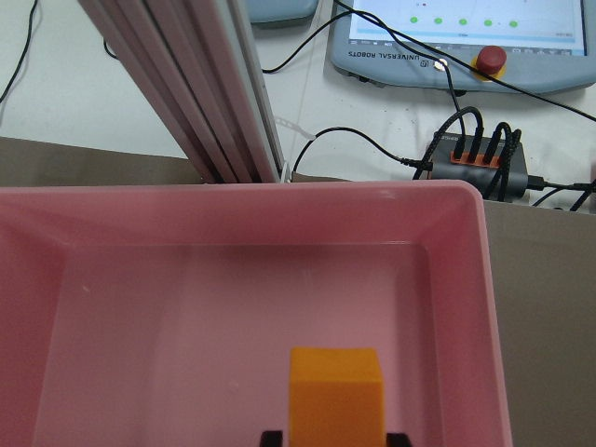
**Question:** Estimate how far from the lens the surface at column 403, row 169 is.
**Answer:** The distance from the camera to the surface at column 403, row 169 is 0.482 metres.

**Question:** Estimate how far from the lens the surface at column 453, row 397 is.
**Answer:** The distance from the camera to the surface at column 453, row 397 is 0.288 metres.

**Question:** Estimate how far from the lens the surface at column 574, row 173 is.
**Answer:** The distance from the camera to the surface at column 574, row 173 is 0.466 metres.

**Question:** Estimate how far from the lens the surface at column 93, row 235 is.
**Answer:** The distance from the camera to the surface at column 93, row 235 is 0.346 metres.

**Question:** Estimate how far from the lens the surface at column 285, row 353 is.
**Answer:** The distance from the camera to the surface at column 285, row 353 is 0.325 metres.

